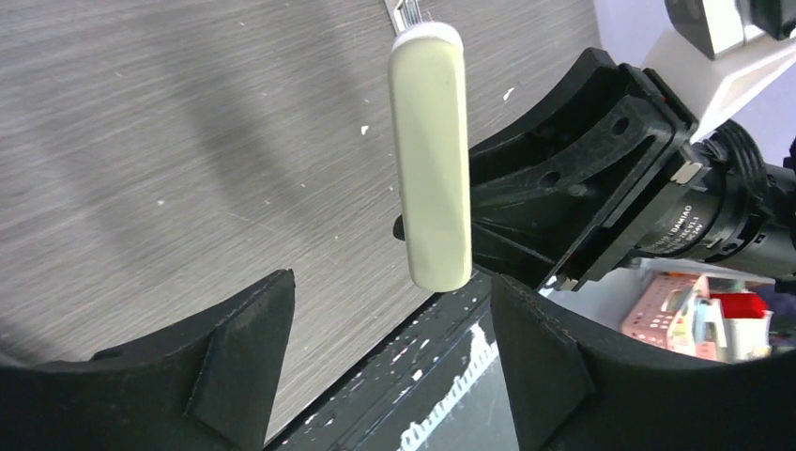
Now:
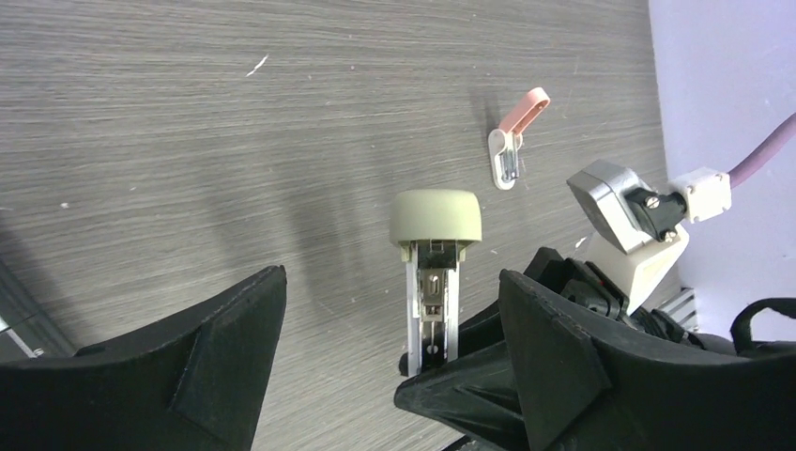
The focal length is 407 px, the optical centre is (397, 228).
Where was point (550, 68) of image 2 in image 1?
out of view
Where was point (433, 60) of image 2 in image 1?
out of view
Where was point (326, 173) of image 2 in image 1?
[192, 66]
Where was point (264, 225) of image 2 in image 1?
[134, 142]
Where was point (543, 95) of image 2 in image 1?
out of view
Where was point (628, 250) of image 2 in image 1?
moved
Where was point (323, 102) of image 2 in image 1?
out of view
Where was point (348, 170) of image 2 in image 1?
[219, 58]
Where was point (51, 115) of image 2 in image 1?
out of view
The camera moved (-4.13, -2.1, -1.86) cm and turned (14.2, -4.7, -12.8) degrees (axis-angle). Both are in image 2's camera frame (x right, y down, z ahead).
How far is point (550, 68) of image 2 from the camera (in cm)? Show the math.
Same point in image 1: out of view, so can't triangulate
Depth by eye ≈ 51.7 cm
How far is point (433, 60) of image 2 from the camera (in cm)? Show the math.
Same point in image 1: out of view, so can't triangulate
Depth by eye ≈ 40.7 cm
